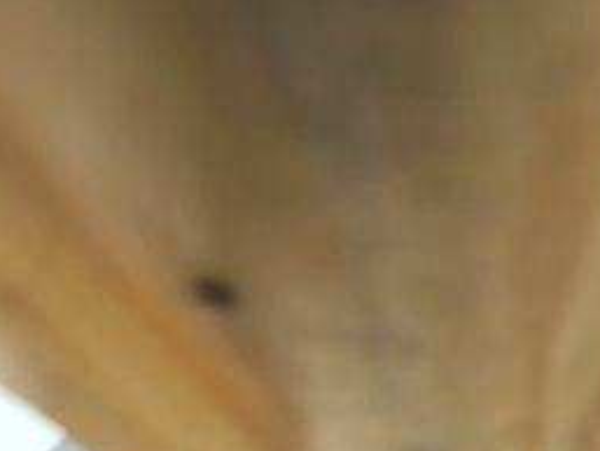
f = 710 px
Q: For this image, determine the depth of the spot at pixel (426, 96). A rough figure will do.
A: 0.04 meters
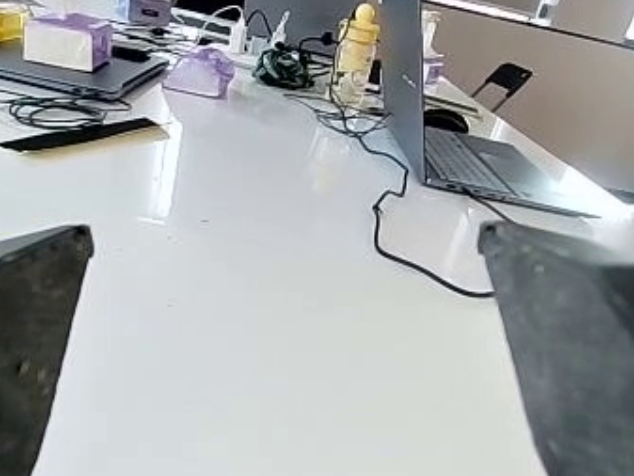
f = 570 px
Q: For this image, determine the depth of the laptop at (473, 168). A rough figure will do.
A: 0.84 meters
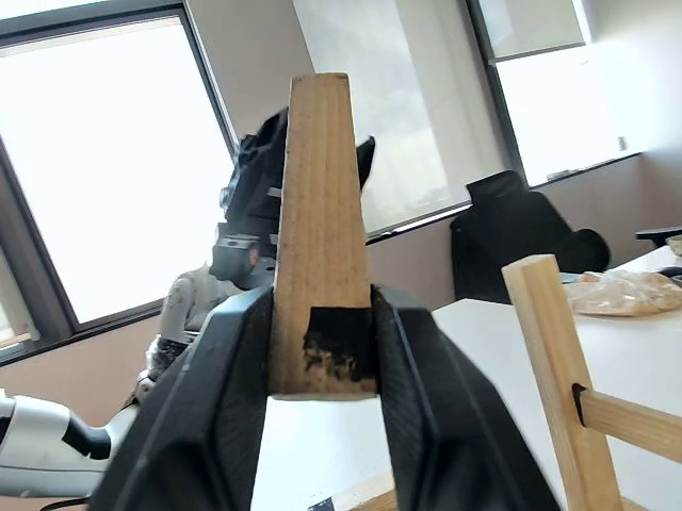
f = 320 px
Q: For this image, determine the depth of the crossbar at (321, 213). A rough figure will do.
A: 0.11 meters
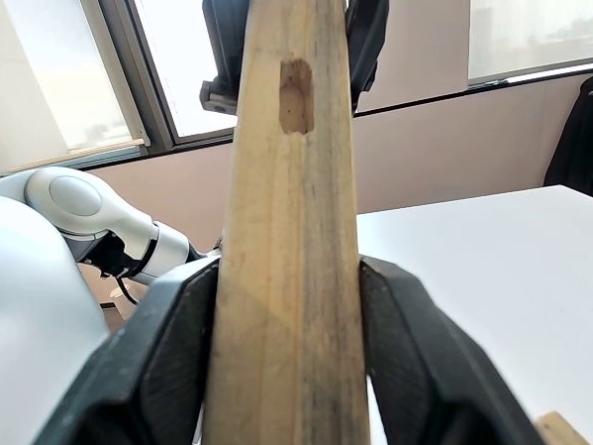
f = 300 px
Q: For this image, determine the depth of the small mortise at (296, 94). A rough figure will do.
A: 0.11 meters
